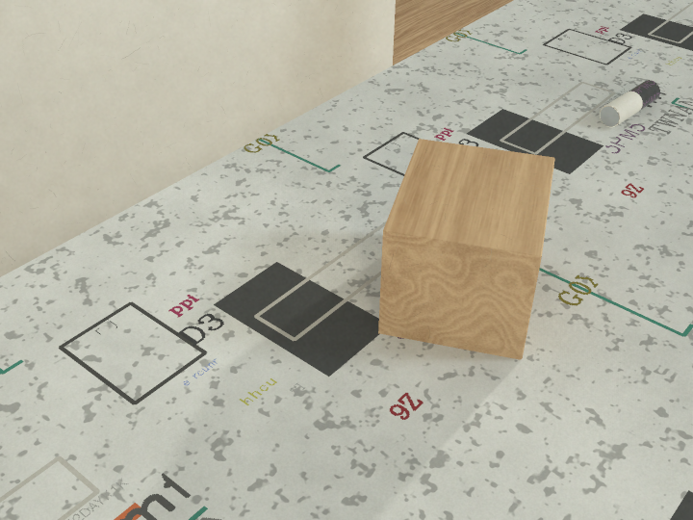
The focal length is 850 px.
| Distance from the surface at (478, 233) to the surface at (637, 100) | 10 in |
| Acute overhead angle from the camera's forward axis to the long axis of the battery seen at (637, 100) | 44° |
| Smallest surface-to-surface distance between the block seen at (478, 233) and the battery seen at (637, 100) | 6 in |
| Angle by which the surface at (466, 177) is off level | 0° |
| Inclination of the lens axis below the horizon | 38° |
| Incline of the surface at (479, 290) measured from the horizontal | 90° |
